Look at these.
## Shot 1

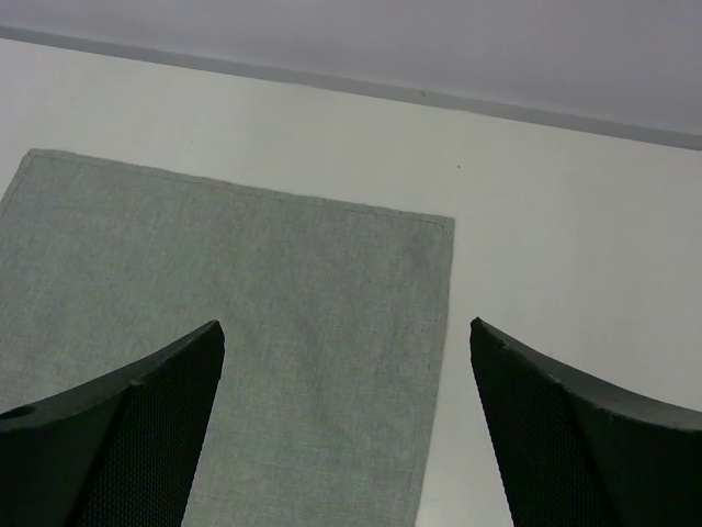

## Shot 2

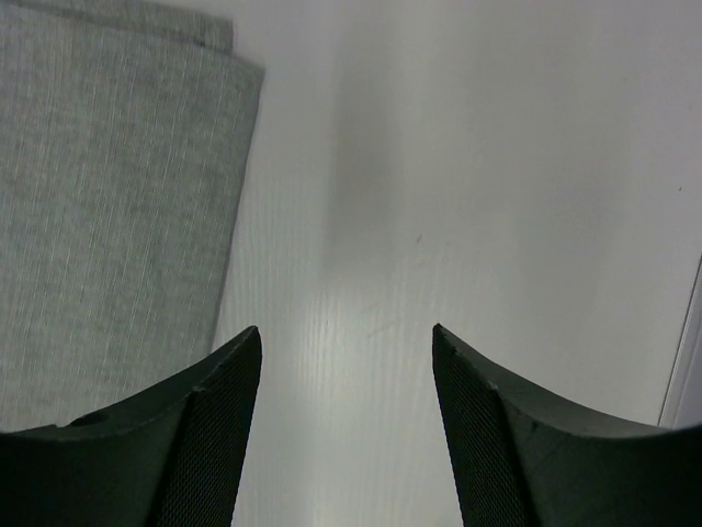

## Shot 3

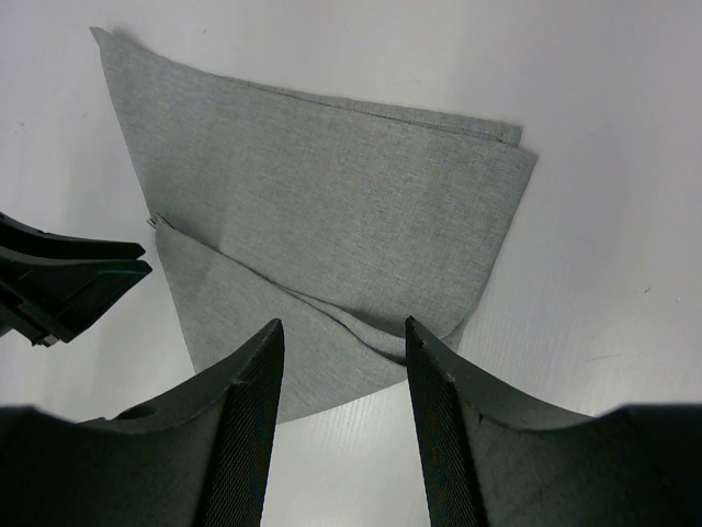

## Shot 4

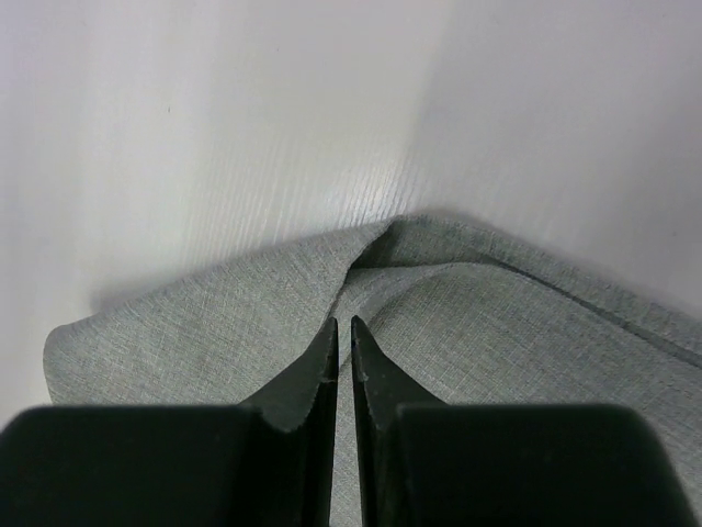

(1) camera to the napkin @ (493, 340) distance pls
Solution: 16 cm
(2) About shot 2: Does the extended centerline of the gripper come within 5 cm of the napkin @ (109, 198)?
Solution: no
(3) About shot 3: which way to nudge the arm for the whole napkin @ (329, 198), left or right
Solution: left
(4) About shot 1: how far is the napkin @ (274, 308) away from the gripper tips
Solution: 28 cm
